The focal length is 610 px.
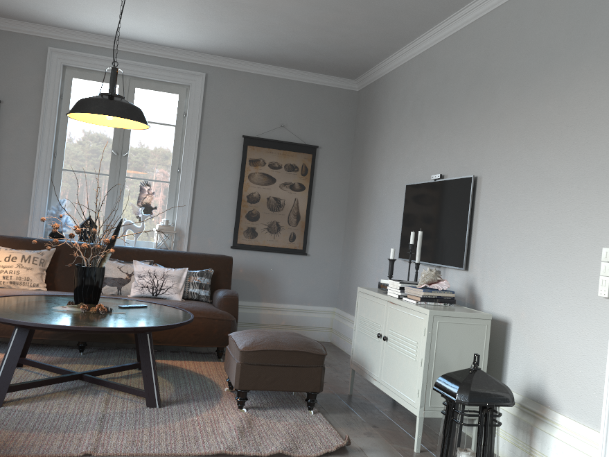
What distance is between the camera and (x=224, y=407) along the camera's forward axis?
145 inches

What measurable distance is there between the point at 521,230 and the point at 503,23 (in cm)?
135

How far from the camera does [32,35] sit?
5697mm

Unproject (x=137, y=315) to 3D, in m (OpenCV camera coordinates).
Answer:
(-1.03, 0.53, 3.82)

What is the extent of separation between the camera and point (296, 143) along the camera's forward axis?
20.6ft

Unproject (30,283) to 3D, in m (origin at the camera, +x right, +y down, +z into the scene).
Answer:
(-2.17, 0.44, 4.92)

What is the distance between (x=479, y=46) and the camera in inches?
160

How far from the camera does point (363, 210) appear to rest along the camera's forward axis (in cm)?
595

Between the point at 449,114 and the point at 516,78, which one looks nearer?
the point at 516,78

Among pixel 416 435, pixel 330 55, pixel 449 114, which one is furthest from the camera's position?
pixel 330 55

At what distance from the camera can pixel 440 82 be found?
180 inches

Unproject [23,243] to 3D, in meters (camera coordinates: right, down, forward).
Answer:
(-2.32, 0.13, 5.15)

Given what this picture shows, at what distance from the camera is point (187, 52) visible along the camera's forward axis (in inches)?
235

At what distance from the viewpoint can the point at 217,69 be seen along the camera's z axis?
611cm

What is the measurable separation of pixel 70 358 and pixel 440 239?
9.22ft

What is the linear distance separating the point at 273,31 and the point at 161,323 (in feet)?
8.91

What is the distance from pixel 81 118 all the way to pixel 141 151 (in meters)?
2.02

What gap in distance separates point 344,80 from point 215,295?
2.65 m

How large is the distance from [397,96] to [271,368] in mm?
2844

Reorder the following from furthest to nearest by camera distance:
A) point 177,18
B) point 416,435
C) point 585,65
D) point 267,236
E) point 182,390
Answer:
point 267,236 → point 177,18 → point 182,390 → point 416,435 → point 585,65

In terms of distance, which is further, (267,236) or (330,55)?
(267,236)

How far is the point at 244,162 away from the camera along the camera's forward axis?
20.2 feet

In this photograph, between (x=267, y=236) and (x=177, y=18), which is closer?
(x=177, y=18)
